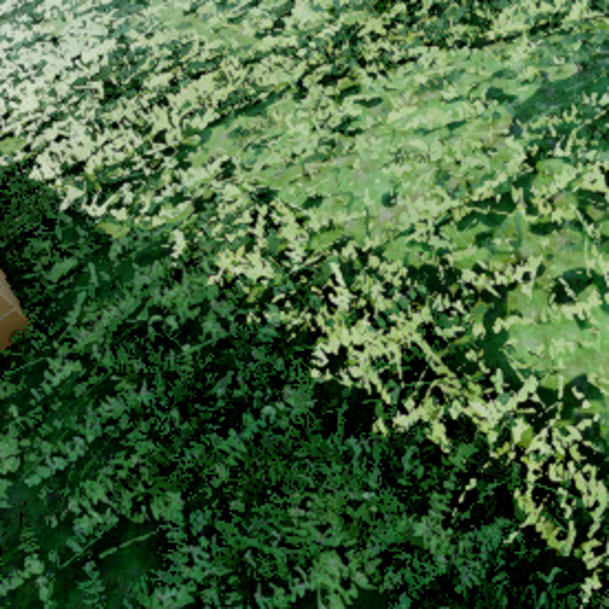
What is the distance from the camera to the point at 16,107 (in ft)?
49.3

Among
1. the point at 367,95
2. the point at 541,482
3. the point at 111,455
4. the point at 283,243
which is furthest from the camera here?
the point at 367,95

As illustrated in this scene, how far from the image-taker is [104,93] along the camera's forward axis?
544 inches

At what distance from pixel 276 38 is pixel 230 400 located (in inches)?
319

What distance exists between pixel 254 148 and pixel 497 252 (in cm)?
452

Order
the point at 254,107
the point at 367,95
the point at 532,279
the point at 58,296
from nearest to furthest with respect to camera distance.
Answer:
the point at 532,279 < the point at 58,296 < the point at 367,95 < the point at 254,107

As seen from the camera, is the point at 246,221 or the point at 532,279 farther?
the point at 246,221

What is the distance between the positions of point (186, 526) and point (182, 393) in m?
1.39

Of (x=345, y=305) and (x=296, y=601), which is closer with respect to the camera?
(x=296, y=601)

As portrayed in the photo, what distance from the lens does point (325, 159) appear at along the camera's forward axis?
9.87 m

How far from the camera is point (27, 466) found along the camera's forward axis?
7.95 m

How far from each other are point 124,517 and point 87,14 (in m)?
14.4

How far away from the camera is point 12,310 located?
369 inches

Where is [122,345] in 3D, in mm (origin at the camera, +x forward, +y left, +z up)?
(8643, 1988, -408)

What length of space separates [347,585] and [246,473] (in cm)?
150

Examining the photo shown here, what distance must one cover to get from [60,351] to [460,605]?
18.1 ft

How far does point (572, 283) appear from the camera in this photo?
6893 millimetres

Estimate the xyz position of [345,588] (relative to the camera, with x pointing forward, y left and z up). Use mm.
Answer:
(5868, -371, -2185)

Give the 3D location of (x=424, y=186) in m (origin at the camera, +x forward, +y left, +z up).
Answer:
(8.49, -1.50, 1.47)

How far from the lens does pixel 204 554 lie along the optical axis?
6.38 meters

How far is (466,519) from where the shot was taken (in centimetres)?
586

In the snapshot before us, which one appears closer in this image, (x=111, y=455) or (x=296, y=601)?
(x=296, y=601)

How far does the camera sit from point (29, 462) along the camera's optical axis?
809cm
